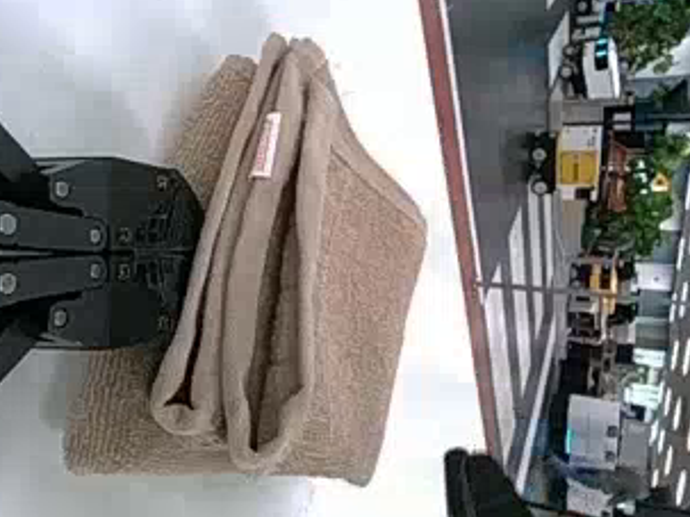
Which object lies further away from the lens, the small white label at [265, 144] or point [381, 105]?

point [381, 105]

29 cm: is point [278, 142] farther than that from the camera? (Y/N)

N

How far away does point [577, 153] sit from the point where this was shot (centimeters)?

~490.7 cm

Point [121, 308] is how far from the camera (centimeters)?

~16.9 cm

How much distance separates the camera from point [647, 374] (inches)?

~308.4 in

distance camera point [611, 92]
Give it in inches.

~245.6 in

